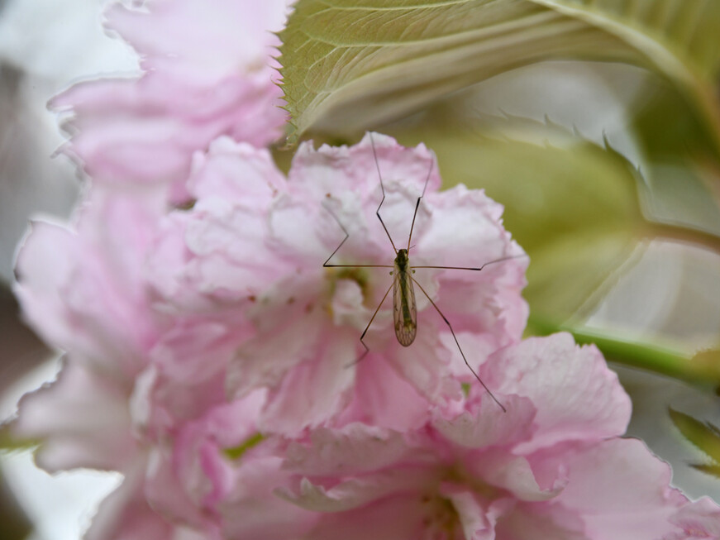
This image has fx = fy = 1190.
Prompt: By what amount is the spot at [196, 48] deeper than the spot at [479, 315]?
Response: 3.6 cm

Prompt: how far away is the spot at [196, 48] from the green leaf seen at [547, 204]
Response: 6.7 cm

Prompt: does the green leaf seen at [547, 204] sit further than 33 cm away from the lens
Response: No

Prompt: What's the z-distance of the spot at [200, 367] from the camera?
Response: 14.3 cm

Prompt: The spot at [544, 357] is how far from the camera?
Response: 13.0 cm

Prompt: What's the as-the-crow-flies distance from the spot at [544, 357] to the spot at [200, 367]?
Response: 4.2 cm

